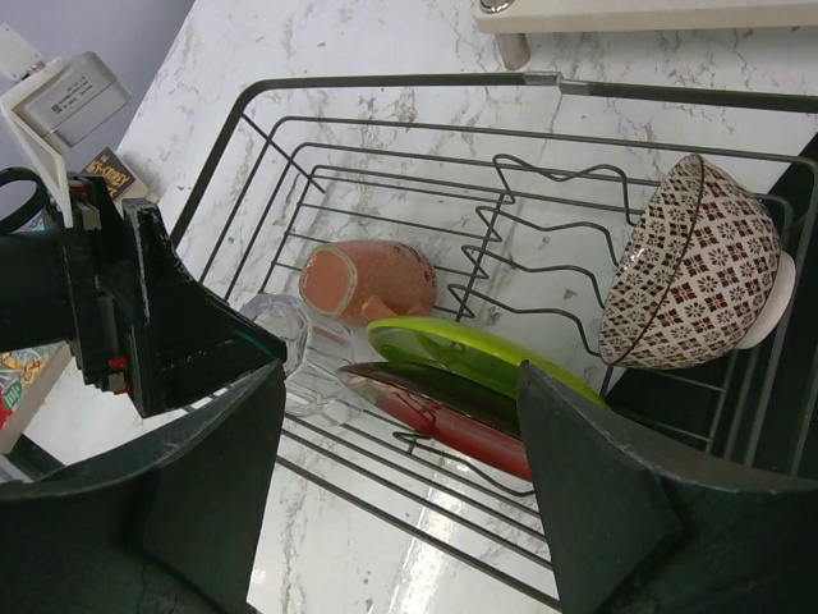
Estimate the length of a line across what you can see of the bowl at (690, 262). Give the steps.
Physical size ≈ 9.3 cm
Edge pixels: (648, 369), (740, 186)
Size in pixels = √((740 - 648)² + (369 - 186)²) = 205 px
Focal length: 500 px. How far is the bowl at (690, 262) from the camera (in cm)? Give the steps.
Depth = focal length · physical size / size in pixels = 500 · 9.3 / 205 = 22.7 cm
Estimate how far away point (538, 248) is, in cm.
37.9
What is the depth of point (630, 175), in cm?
36.7
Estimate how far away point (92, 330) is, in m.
0.232
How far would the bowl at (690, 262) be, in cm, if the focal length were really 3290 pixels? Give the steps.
Depth = focal length · physical size / size in pixels = 3290 · 9.3 / 205 = 149.3 cm
